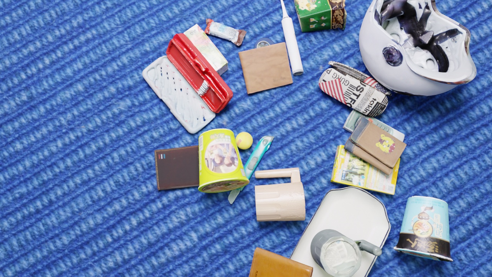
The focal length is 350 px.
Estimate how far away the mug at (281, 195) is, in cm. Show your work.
Edges: (280, 168), (280, 221)
Actual size: about 11.6 cm
Size in pixels = 221 - 168 = 53 px
Distance from the camera = focal length * actual size / size in pixels = 350 * 11.6 / 53 = 76.6 cm
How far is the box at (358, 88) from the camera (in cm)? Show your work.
Edges: (323, 71), (386, 106)
Actual size: about 16.9 cm
Size in pixels = sqrt((386 - 323)^2 + (106 - 71)^2) = 72 px
Distance from the camera = focal length * actual size / size in pixels = 350 * 16.9 / 72 = 82.2 cm
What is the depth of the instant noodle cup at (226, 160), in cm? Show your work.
Edges: (221, 128), (221, 192)
Actual size: about 14.1 cm
Size in pixels = 192 - 128 = 64 px
Distance from the camera = focal length * actual size / size in pixels = 350 * 14.1 / 64 = 77.1 cm
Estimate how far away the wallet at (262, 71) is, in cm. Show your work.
Edges: (243, 73), (289, 63)
Actual size: about 11.3 cm
Size in pixels = sqrt((289 - 243)^2 + (73 - 63)^2) = 47 px
Distance from the camera = focal length * actual size / size in pixels = 350 * 11.3 / 47 = 84.1 cm
